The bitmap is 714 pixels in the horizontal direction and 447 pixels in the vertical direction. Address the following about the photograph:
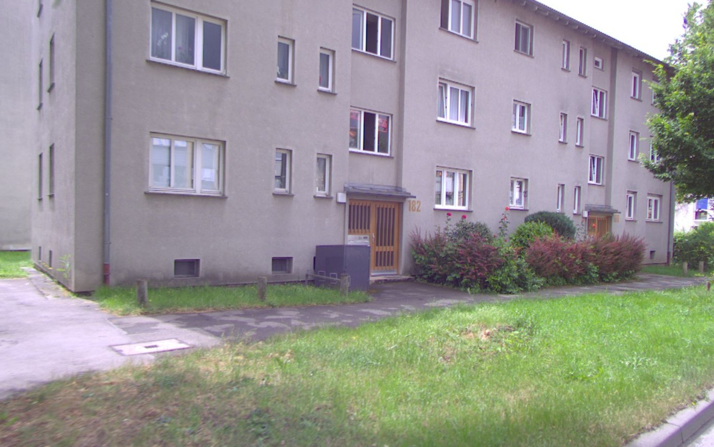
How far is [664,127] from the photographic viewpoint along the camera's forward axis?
40.0 ft

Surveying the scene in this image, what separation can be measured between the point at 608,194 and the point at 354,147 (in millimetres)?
13608

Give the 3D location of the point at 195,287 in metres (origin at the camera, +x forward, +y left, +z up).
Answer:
(9.98, 3.27, -1.24)

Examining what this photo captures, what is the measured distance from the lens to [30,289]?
9.97 m

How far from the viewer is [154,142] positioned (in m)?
10.5

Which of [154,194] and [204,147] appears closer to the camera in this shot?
[154,194]

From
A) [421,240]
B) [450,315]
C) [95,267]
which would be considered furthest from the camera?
[421,240]

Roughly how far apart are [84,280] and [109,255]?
2.12 ft

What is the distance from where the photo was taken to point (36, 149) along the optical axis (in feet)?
49.0

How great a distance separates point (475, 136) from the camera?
16514 millimetres

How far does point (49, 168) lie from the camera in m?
12.5

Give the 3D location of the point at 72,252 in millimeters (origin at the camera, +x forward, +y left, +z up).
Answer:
(9444, 5532, -536)

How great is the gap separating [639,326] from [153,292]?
785cm

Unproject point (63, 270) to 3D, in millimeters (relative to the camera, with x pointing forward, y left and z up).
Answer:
(9553, 5793, -886)

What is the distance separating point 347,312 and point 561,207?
556 inches

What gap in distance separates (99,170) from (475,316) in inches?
293

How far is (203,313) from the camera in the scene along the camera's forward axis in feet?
25.7

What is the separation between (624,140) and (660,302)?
15.6 m

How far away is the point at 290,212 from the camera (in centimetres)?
1226

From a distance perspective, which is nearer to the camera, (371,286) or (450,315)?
(450,315)

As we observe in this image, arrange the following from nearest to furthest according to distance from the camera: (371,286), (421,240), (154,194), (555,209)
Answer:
(154,194)
(371,286)
(421,240)
(555,209)

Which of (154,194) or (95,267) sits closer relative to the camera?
(95,267)

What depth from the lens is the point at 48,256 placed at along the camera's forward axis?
12.4 metres
